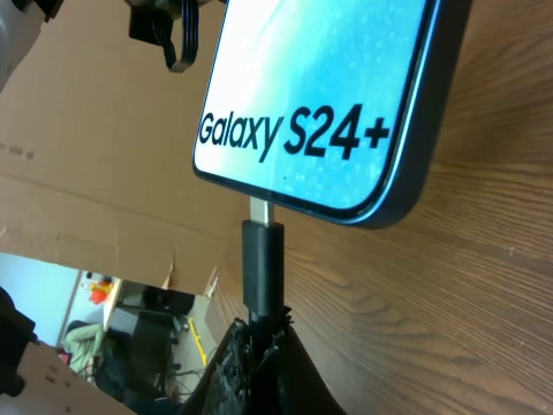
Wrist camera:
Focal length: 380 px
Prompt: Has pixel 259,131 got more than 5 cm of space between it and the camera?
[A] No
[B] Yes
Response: B

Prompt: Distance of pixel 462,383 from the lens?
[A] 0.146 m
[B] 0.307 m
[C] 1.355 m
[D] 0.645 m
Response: B

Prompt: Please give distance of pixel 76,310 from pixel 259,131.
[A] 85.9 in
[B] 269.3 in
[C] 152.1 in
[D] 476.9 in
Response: C

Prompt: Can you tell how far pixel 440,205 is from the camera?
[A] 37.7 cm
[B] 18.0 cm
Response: A

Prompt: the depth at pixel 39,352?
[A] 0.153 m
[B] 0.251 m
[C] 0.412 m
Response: B

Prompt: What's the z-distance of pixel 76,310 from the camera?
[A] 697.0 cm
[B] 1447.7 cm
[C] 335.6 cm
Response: C

